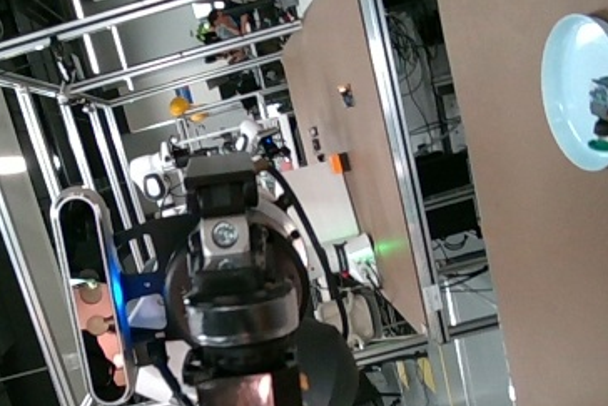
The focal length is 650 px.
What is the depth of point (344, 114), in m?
2.394
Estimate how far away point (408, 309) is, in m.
2.145
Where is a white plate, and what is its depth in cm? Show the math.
Location: (588, 50)
Opposite edges: (590, 15), (590, 169)
Size in pixels = 169 - 15 = 154 px
True size ≈ 17.6 cm
Depth = focal length · true size / size in pixels = 650 · 17.6 / 154 = 74.3 cm
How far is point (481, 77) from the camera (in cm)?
107.9
